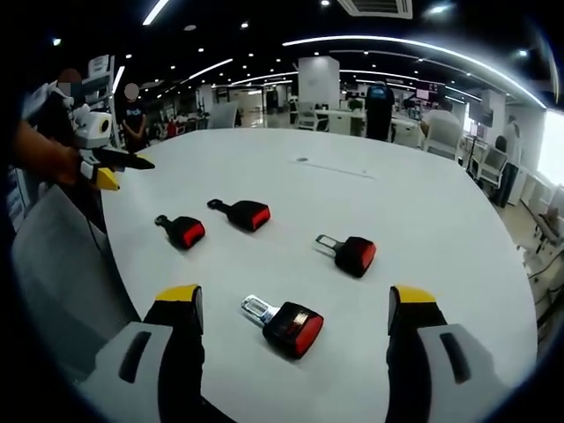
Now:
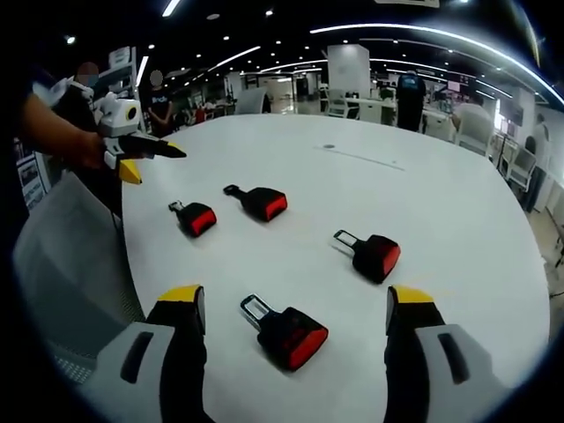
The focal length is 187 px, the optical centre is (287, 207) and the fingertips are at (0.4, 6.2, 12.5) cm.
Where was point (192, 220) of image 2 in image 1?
[183, 233]
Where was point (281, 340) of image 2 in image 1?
[284, 331]
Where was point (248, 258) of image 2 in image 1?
[240, 265]
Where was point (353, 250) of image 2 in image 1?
[334, 251]
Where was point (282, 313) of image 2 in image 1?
[280, 308]
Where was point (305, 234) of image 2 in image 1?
[289, 241]
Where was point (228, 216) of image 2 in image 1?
[215, 228]
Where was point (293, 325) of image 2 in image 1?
[293, 316]
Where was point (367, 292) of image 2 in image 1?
[349, 285]
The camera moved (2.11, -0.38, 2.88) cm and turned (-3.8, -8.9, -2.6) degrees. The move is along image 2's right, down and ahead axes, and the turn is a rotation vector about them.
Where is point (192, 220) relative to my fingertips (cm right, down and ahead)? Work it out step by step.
Same point in image 1: (183, 233)
Lens distortion: too large to triangulate
Estimated depth ≈ 26.0 cm
Right of the camera ≈ -14.5 cm
Down from the camera ≈ 2.1 cm
From the fingertips = (right, down, depth) − fingertips = (-14.5, 2.1, 26.0) − (0.4, 6.2, 12.5) = (-14.9, -4.1, 13.5) cm
Between the fingers? no
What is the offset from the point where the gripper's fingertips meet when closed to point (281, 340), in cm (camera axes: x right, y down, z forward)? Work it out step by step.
Same point in image 1: (284, 331)
Lens distortion: significant, but it mostly cancels in the depth
Corrected for the turn = (284, 331) rotated by (3.8, 8.9, 2.6) degrees = (308, 315)
Parallax in x = 308 − 281 = 27 px
Pixels from centre = 308 − 287 = 21 px
Depth = (focal length × move right − pixels from centre × move ahead) / parallax = (187 × 2.11 − 21 × 2.88) / 27 = (394.57 − 60.48) / 27 = 334.09 / 27 = 12.4 cm
Right of the camera ≈ -0.5 cm
Down from the camera ≈ 10.9 cm
From the fingertips = (right, down, depth) − fingertips = (-0.5, 10.9, 12.4) − (0.4, 6.2, 12.5) = (-0.9, 4.7, -0.1) cm
Between the fingers? no
